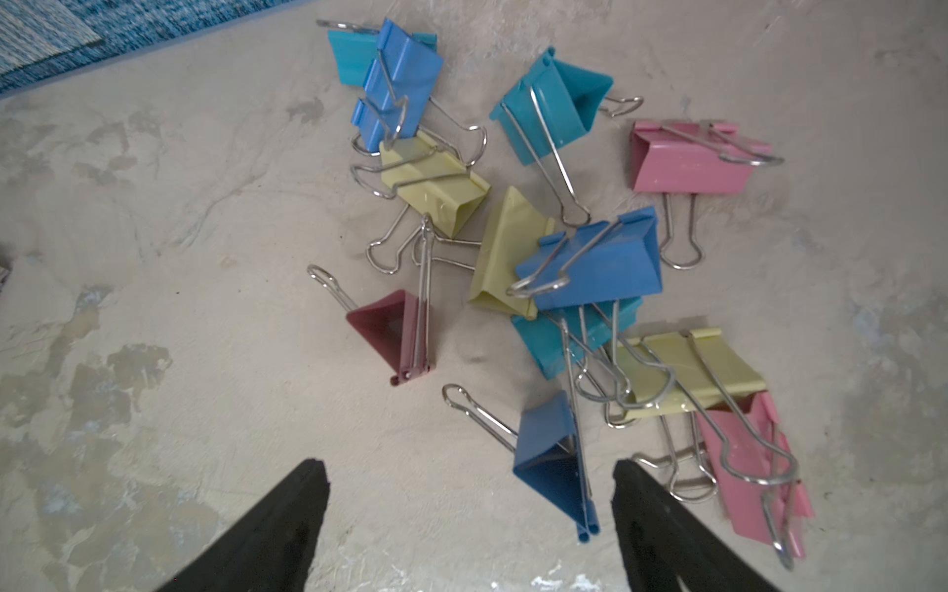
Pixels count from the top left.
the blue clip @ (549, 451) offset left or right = Right: 1.1 inches.
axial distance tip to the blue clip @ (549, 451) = 0.8 inches.
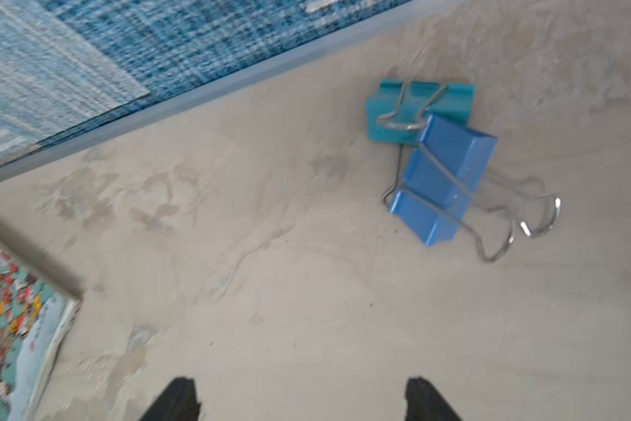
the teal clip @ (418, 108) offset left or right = Right: 2.3 inches.
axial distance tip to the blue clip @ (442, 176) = 3.6 inches.
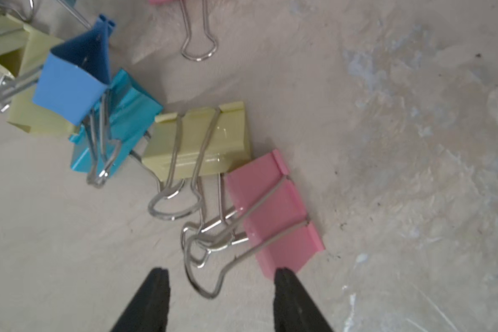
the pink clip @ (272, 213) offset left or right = Right: 0.9 inches.
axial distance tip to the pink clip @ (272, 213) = 1.7 inches.
